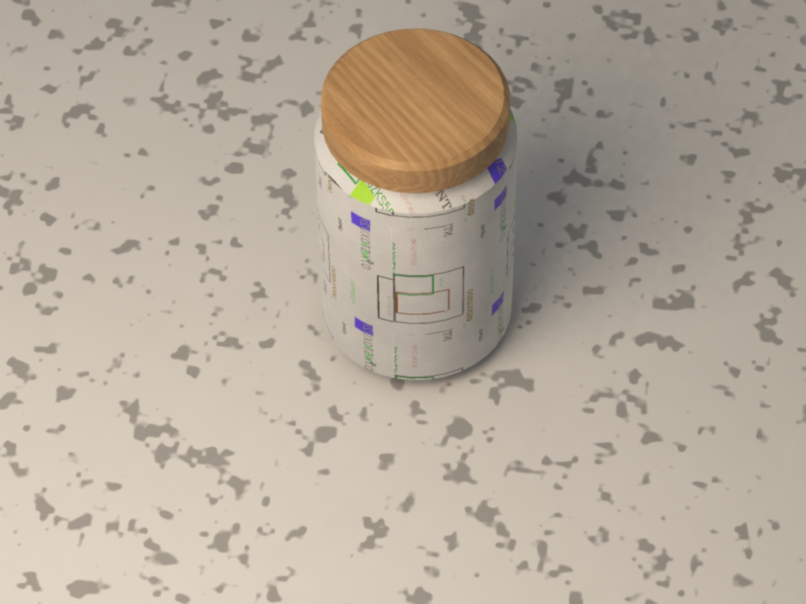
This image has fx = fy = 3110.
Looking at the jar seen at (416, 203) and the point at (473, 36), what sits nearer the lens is the jar seen at (416, 203).
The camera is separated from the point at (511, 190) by 40.3in.
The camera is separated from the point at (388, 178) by 38.9in.
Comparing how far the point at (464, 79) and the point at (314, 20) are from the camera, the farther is the point at (314, 20).
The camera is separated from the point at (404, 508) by 41.1in.
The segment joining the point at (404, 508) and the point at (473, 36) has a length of 8.5in.
